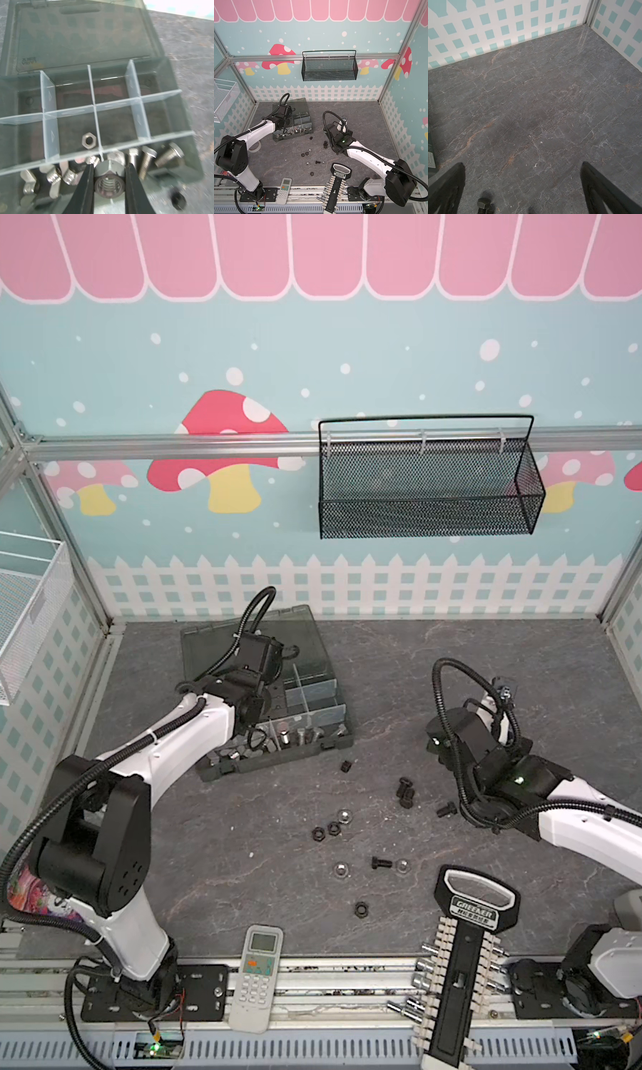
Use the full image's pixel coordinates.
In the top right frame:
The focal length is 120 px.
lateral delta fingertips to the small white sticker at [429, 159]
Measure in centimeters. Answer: 19.5cm to the left
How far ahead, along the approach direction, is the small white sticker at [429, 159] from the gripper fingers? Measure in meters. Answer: 0.116m
